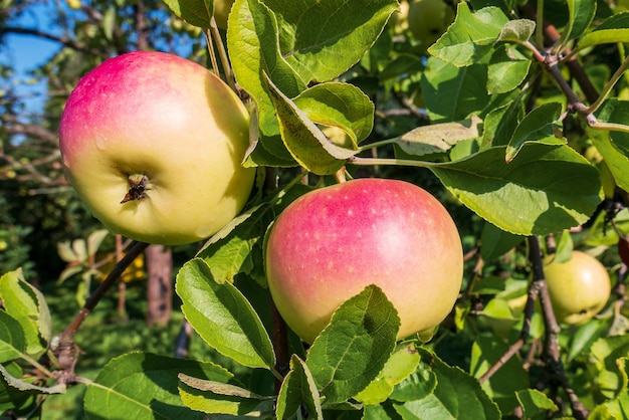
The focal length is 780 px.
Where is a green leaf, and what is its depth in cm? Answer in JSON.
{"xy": [526, 187], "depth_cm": 32.5}
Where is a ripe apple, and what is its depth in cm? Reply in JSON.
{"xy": [364, 253], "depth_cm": 29.2}
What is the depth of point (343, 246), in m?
0.294
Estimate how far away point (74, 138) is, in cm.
31.3
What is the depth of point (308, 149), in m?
0.294
